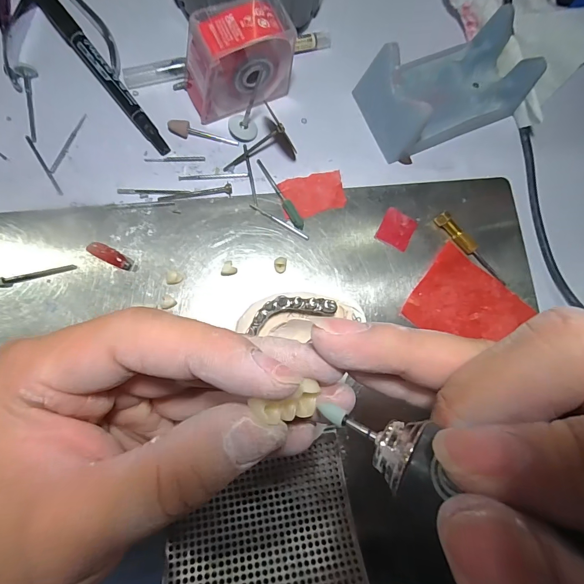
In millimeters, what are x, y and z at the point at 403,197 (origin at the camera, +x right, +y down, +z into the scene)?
(77, -65, 241)

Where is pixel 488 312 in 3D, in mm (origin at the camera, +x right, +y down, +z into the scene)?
(130, 14, 231)

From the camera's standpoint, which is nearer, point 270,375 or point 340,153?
point 270,375

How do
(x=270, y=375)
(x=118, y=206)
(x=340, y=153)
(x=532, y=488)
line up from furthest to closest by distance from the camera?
(x=340, y=153) → (x=118, y=206) → (x=270, y=375) → (x=532, y=488)

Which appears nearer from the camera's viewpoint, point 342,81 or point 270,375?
point 270,375

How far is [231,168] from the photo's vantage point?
229mm

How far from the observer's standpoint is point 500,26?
23.1cm

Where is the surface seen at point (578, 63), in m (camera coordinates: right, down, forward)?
(0.219, -0.174, 0.266)

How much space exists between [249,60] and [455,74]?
15.3cm

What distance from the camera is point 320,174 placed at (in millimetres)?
233

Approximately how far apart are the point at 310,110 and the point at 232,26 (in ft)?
0.240

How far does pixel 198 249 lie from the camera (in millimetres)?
217

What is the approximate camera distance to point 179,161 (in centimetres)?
22.6

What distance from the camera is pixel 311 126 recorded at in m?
0.241

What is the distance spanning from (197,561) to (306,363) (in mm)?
145

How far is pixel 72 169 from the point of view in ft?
0.714

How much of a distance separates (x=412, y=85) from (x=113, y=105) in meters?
0.203

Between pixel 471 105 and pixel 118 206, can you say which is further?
pixel 471 105

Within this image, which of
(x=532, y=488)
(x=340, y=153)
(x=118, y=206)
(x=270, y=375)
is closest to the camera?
(x=532, y=488)

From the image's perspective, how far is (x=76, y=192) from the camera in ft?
0.705

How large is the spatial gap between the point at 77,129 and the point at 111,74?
41 millimetres

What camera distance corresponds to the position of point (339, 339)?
9.5cm

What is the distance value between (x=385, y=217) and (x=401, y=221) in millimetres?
11
